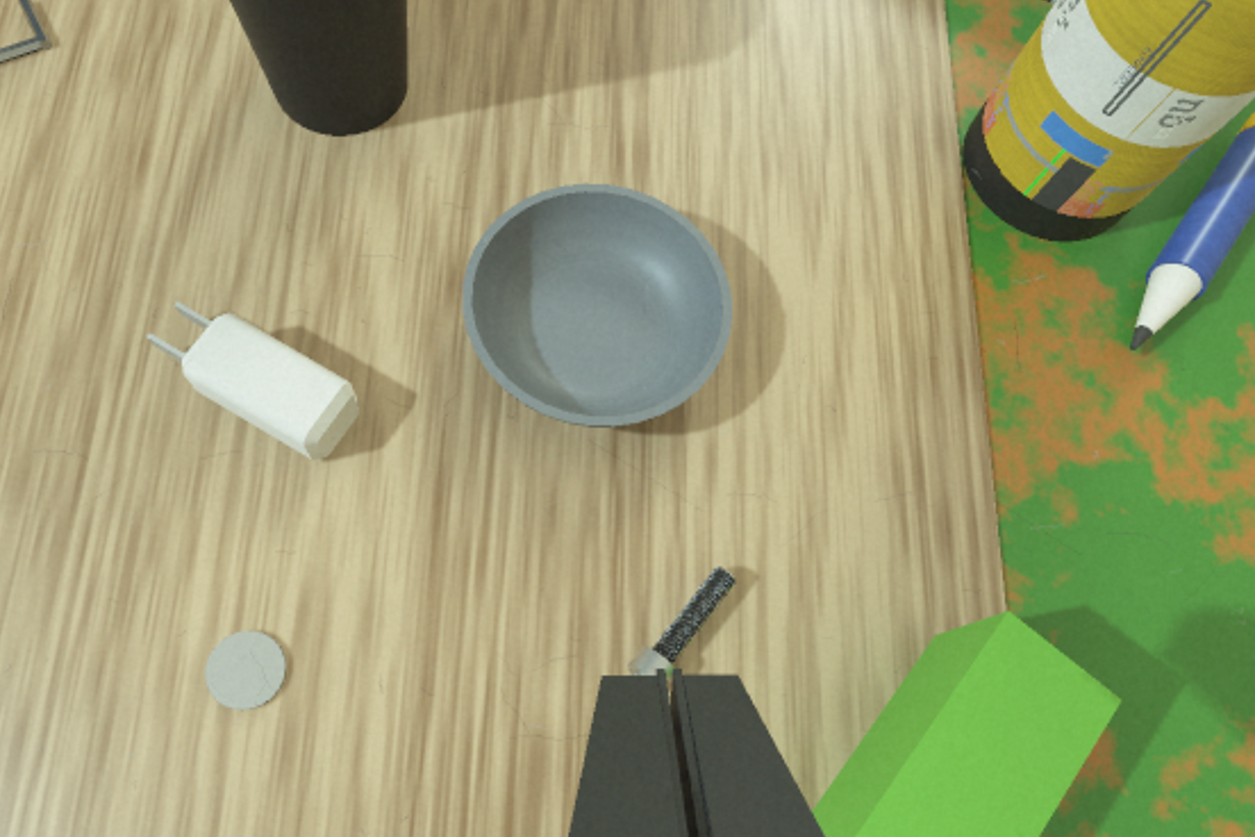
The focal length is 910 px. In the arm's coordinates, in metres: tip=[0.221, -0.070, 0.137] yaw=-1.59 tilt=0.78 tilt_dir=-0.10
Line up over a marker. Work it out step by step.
Marker: at (1217, 217)
Spot straight below the gripper: (568, 756)
Gap right in the image: about 0.223 m
Gap up in the image: about 0.177 m
Image right, in the arm's axes = (cos(yaw), sin(yaw)) = (cos(-1.59), sin(-1.59)) = (-0.019, -1.000)
Image up, in the arm's axes = (-sin(yaw), cos(yaw)) = (1.000, -0.019)
Move = gap right * image right + gap up * image up = 0.223 * (-0.019, -1.000) + 0.177 * (1.000, -0.019) = (0.173, -0.226) m
Goal = tip + move = (0.221, -0.070) + (0.173, -0.226) = (0.394, -0.296) m
Distance to move = sqrt(0.173^2 + (-0.226)^2) = 0.285 m
Already lined up (within 0.02 m)? 0.285 >= 0.02, so no
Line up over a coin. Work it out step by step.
Coin: at (246, 669)
Spot straight below the gripper: (568, 756)
Gap right in the image: about -0.091 m
Gap up in the image: about 0.024 m
Image right, in the arm's axes = (cos(yaw), sin(yaw)) = (cos(-1.59), sin(-1.59)) = (-0.019, -1.000)
Image up, in the arm's axes = (-sin(yaw), cos(yaw)) = (1.000, -0.019)
Move = gap right * image right + gap up * image up = -0.091 * (-0.019, -1.000) + 0.024 * (1.000, -0.019) = (0.026, 0.091) m
Goal = tip + move = (0.221, -0.070) + (0.026, 0.091) = (0.247, 0.021) m
Distance to move = sqrt(0.026^2 + 0.091^2) = 0.095 m
Already lined up (within 0.02 m)? 0.095 >= 0.02, so no
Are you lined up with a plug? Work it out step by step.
Plug: at (267, 383)
Spot straight below the gripper: (568, 756)
Gap right in the image: about -0.089 m
Gap up in the image: about 0.103 m
Image right, in the arm's axes = (cos(yaw), sin(yaw)) = (cos(-1.59), sin(-1.59)) = (-0.019, -1.000)
Image up, in the arm's axes = (-sin(yaw), cos(yaw)) = (1.000, -0.019)
Move = gap right * image right + gap up * image up = -0.089 * (-0.019, -1.000) + 0.103 * (1.000, -0.019) = (0.105, 0.087) m
Goal = tip + move = (0.221, -0.070) + (0.105, 0.087) = (0.326, 0.017) m
Distance to move = sqrt(0.105^2 + 0.087^2) = 0.136 m
Lined up (within 0.02 m)? 0.136 >= 0.02, so no
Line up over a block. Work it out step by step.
Block: at (958, 790)
Spot straight below the gripper: (568, 756)
Gap right in the image: about 0.092 m
Gap up in the image: about -0.009 m
Image right, in the arm's axes = (cos(yaw), sin(yaw)) = (cos(-1.59), sin(-1.59)) = (-0.019, -1.000)
Image up, in the arm's axes = (-sin(yaw), cos(yaw)) = (1.000, -0.019)
Move = gap right * image right + gap up * image up = 0.092 * (-0.019, -1.000) + (-0.009) * (1.000, -0.019) = (-0.011, -0.092) m
Goal = tip + move = (0.221, -0.070) + (-0.011, -0.092) = (0.210, -0.162) m
Distance to move = sqrt((-0.011)^2 + (-0.092)^2) = 0.093 m
Already lined up (within 0.02 m)? 0.093 >= 0.02, so no
